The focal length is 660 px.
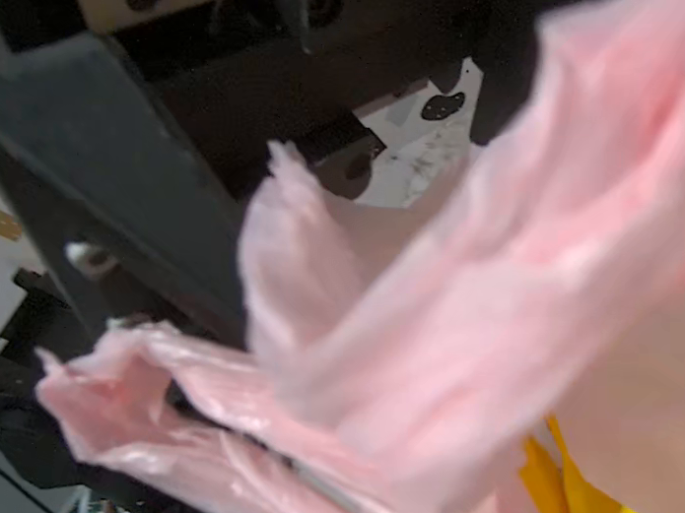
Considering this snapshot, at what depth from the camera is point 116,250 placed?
0.11 m

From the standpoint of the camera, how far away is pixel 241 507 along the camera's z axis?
0.11 metres

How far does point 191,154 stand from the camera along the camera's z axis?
0.348 ft

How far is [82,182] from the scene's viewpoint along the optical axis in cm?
10.2
